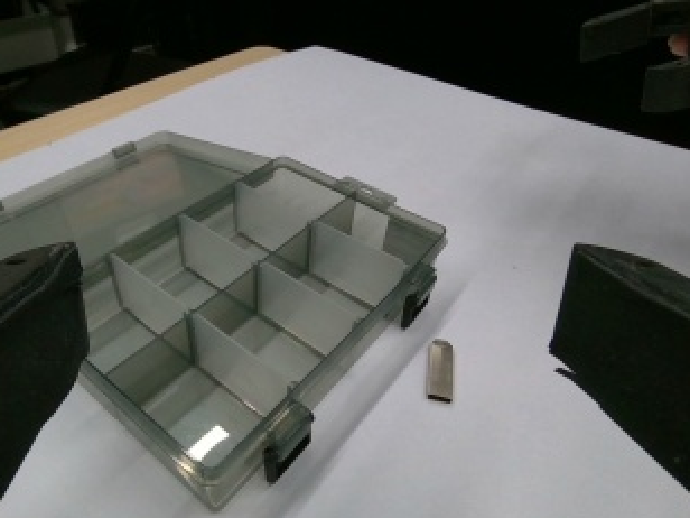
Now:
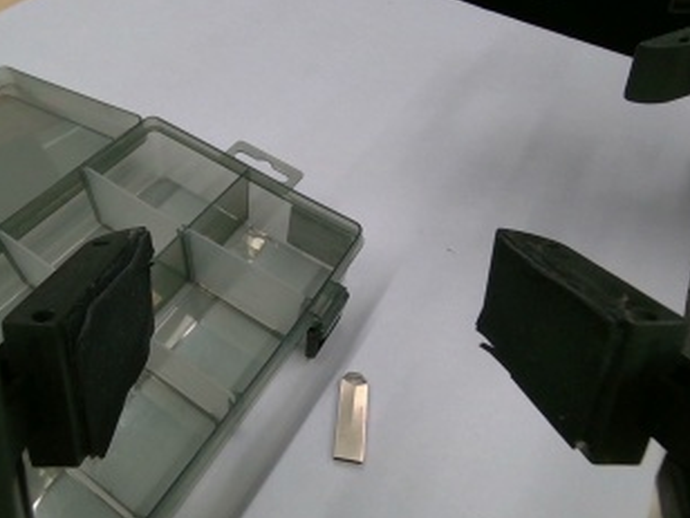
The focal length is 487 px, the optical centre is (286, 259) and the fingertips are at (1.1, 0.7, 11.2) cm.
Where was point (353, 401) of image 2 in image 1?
[441, 358]
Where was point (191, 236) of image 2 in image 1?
[317, 226]
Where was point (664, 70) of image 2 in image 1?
[666, 87]
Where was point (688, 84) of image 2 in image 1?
[685, 96]
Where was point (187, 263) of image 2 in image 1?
[308, 254]
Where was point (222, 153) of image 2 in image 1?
[335, 180]
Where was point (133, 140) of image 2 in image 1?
[262, 175]
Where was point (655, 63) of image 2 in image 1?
[659, 83]
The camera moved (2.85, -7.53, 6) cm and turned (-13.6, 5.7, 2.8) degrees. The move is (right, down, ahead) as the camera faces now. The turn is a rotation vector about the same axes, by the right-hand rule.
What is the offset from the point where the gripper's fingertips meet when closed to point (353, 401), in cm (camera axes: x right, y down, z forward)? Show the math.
Match in image 1: (441, 358)
Lens distortion: small
Without the rotation = (441, 358) rotated by (13.6, -5.7, -2.8) degrees = (388, 234)
Shift in y = 234 − 401 = -167 px
Pixels from centre = 234 − 259 = -25 px
Depth = (focal length × move down − pixels from centre × move ahead) ÷ shift = (487 × (-7.53) − (-25) × 6) ÷ (-167) = (-3667.11 − (-150)) ÷ (-167) = -3517.11 ÷ (-167) = 21.1 cm
Right of the camera = (x − centre x) × depth ÷ focal length = (353 − 286) × 21.1 ÷ 487 = 2.9 cm
Down from the camera = (y − centre y) × depth ÷ focal length = (401 − 259) × 21.1 ÷ 487 = 6.2 cm
From the fingertips = (right, down, depth) − fingertips = (2.9, 6.2, 21.1) − (1.1, 0.7, 11.2) = (1.8, 5.5, 9.9) cm
Between the fingers? no
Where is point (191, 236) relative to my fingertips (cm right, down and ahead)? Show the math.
Match in image 1: (317, 226)
Lens distortion: small
Without the rotation = (317, 226) rotated by (13.6, -5.7, -2.8) degrees = (264, 105)
Shift in y = 105 − 236 = -131 px
Pixels from centre = 105 − 259 = -154 px
Depth = (focal length × move down − pixels from centre × move ahead) ÷ shift = (487 × (-7.53) − (-154) × 6) ÷ (-131) = (-3667.11 − (-924)) ÷ (-131) = -2743.11 ÷ (-131) = 20.9 cm
Right of the camera = (x − centre x) × depth ÷ focal length = (191 − 286) × 20.9 ÷ 487 = -4.1 cm
Down from the camera = (y − centre y) × depth ÷ focal length = (236 − 259) × 20.9 ÷ 487 = -1.0 cm
From the fingertips = (right, down, depth) − fingertips = (-4.1, -1.0, 20.9) − (1.1, 0.7, 11.2) = (-5.2, -1.7, 9.7) cm
Between the fingers? no
